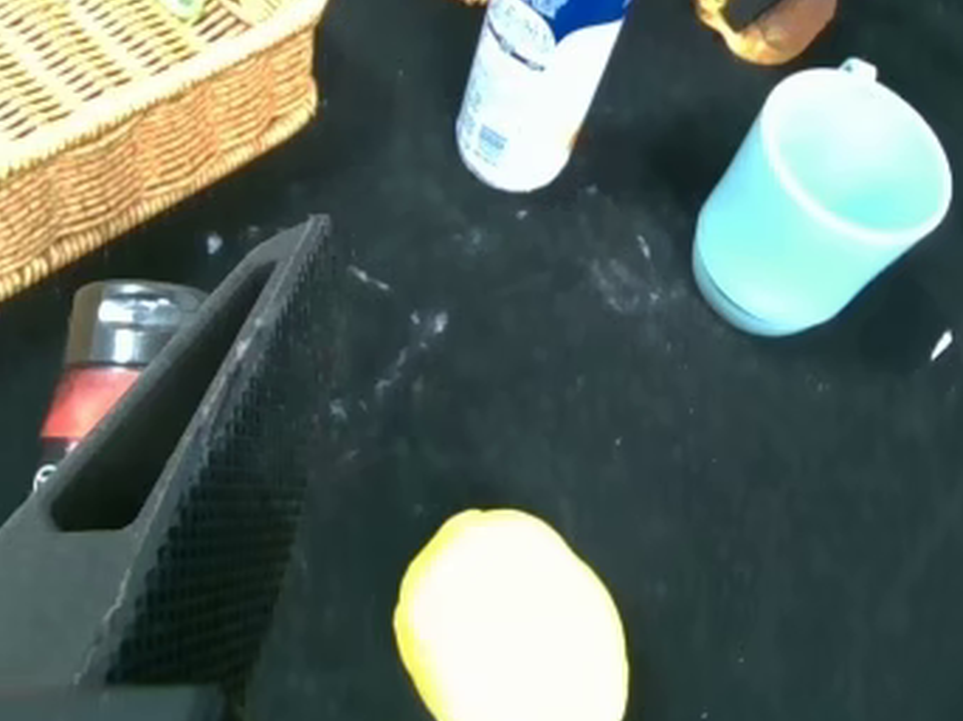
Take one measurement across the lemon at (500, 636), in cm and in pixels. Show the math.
Actual size ≈ 6.6 cm
Opposite edges: (395, 636), (623, 636)
Apparent size = 623 - 395 = 228 px
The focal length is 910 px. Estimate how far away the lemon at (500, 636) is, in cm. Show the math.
Distance = focal length × actual size / apparent size = 910 × 6.6 / 228 = 26.3 cm
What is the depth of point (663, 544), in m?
0.336
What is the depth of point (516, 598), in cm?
26.1
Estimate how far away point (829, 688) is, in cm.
32.5
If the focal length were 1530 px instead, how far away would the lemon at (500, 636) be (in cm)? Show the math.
Distance = focal length × actual size / apparent size = 1530 × 6.6 / 228 = 44.3 cm
